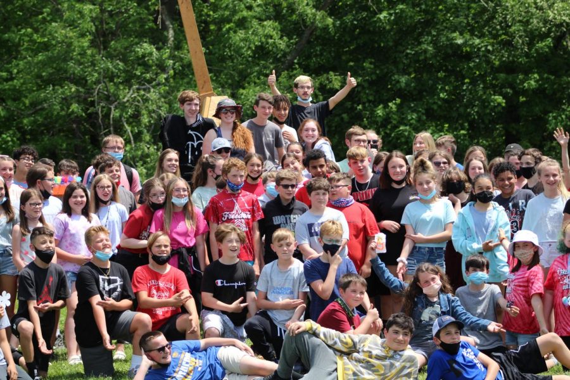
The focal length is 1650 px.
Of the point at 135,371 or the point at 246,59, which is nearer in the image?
the point at 135,371

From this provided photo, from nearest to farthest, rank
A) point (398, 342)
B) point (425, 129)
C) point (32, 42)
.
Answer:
1. point (398, 342)
2. point (425, 129)
3. point (32, 42)

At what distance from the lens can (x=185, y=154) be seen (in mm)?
22179

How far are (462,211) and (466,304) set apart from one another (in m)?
1.79

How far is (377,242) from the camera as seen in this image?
55.0 feet

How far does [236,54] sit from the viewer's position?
3913cm

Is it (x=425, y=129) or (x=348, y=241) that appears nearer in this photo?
(x=348, y=241)

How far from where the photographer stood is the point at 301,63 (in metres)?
39.7

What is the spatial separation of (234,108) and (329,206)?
3545 millimetres

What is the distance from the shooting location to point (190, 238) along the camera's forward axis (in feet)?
59.2

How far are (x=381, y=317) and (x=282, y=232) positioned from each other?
2252 mm

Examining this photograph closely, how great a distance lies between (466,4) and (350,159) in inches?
762

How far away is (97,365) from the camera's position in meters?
16.2

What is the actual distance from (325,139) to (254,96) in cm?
1341

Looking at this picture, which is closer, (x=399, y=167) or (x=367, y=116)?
(x=399, y=167)

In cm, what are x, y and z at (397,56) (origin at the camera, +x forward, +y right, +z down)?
(3747, 255, -303)

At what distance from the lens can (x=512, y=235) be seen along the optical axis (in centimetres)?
1880

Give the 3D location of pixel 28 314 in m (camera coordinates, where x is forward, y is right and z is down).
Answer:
(16.17, -2.52, 1.22)

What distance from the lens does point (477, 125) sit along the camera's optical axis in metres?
38.3

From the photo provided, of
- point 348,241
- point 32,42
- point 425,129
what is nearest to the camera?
point 348,241

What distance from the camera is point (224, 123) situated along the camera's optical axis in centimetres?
2141

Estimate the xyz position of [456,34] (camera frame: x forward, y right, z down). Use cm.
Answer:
(3656, 381, -345)

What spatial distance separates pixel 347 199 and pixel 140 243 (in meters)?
2.31
